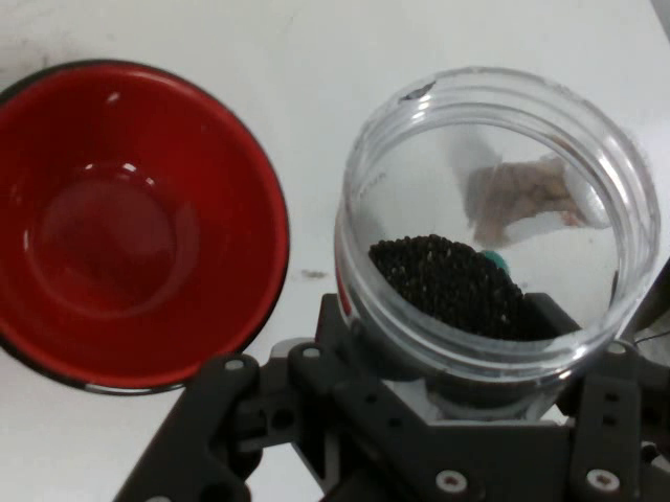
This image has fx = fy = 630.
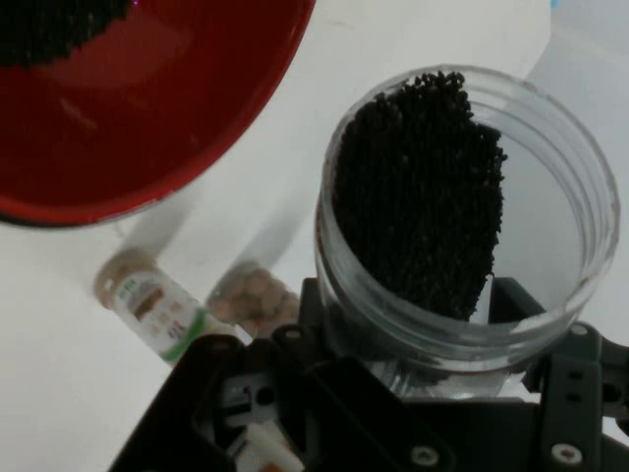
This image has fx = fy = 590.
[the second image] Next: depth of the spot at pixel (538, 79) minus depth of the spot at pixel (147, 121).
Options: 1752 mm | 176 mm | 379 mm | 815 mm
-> 815 mm
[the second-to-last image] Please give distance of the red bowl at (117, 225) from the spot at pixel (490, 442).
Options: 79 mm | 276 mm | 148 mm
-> 276 mm
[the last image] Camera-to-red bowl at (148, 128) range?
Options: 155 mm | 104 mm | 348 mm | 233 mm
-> 233 mm
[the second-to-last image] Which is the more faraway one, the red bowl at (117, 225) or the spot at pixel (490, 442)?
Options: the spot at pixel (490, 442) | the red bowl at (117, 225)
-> the red bowl at (117, 225)
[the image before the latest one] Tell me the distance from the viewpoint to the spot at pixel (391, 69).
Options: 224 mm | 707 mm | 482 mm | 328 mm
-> 482 mm
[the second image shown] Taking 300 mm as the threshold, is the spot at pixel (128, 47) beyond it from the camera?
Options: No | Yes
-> No
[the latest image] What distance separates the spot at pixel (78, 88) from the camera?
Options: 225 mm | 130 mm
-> 225 mm
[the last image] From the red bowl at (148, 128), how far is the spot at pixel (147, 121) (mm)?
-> 3 mm
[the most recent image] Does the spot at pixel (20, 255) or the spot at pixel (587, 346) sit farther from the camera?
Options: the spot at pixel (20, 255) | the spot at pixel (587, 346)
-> the spot at pixel (20, 255)
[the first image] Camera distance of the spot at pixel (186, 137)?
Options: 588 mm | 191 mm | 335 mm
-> 335 mm
